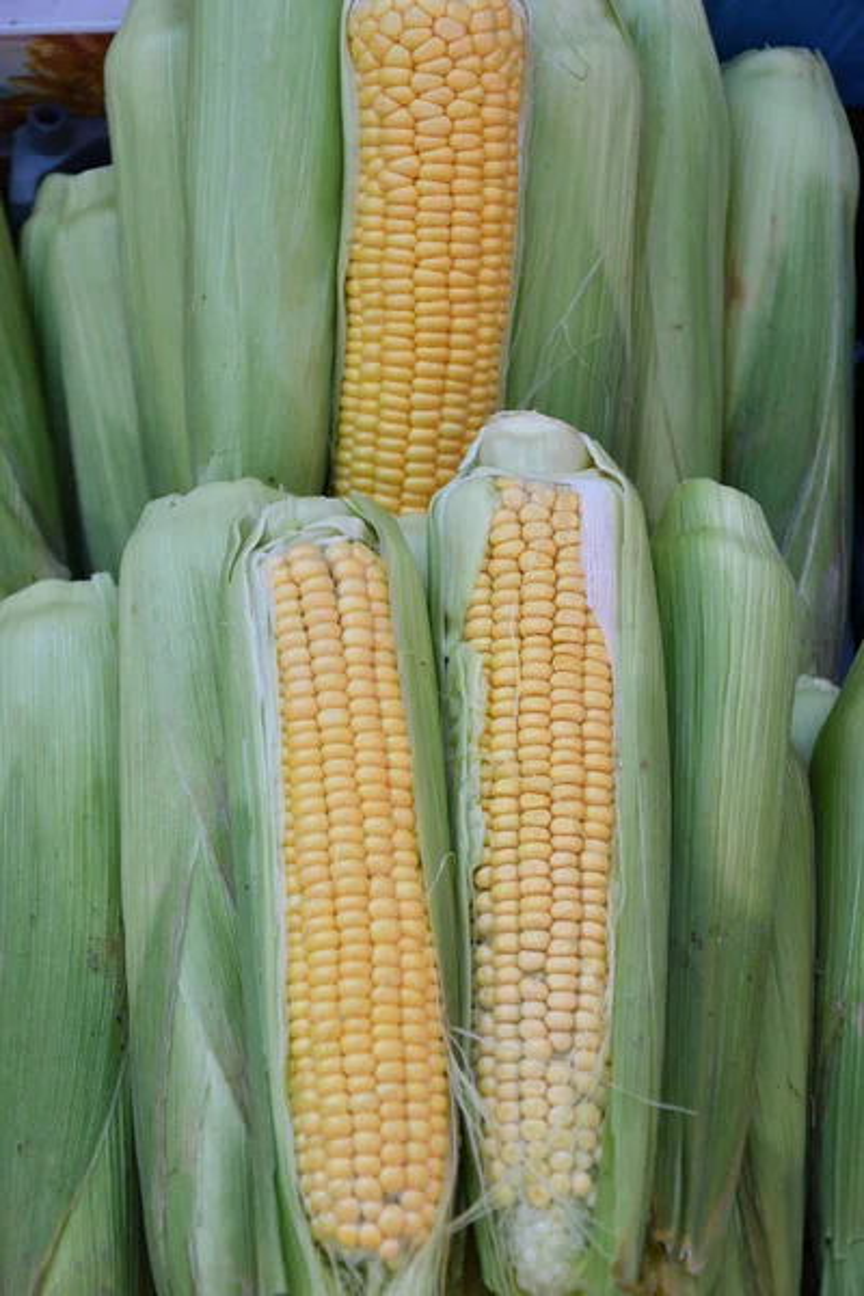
**Question:** Estimate the distance from the camera to pixel (579, 990).
**Answer:** 550 mm

**Question:** What distance separates the light green husk at (186, 897) from the camera?
**Answer:** 589 mm

**Question:** How far into the scene is pixel (3, 1022), counting from the camera?
**Answer:** 605 mm

**Question:** How far is pixel (681, 830) from me, looking through this camera?
**Answer:** 592 mm

**Question:** Depth to pixel (411, 774), please.
**Answer:** 561 mm

